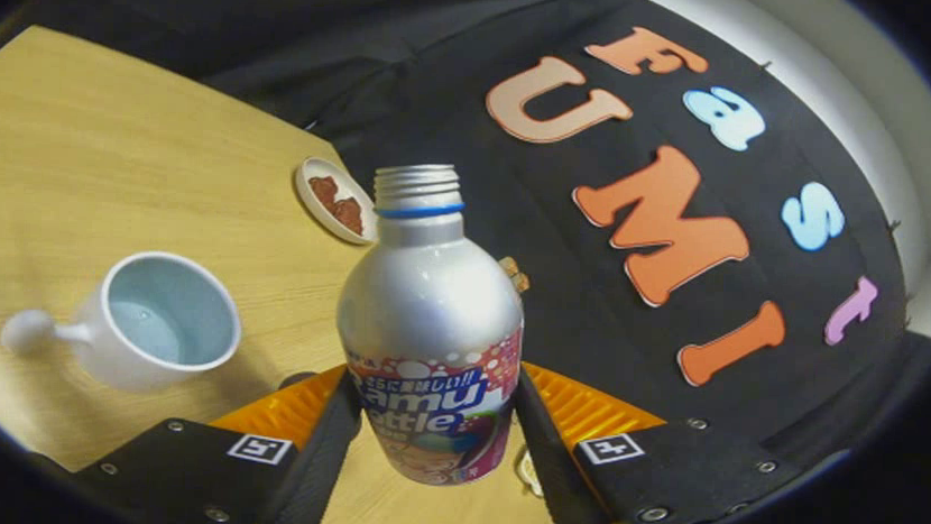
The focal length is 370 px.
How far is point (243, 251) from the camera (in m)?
0.363
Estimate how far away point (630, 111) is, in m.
0.692
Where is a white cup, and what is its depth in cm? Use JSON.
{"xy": [151, 333], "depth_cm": 18.7}
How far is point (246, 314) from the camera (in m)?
0.316
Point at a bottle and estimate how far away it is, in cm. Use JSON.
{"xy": [431, 305], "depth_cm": 10.4}
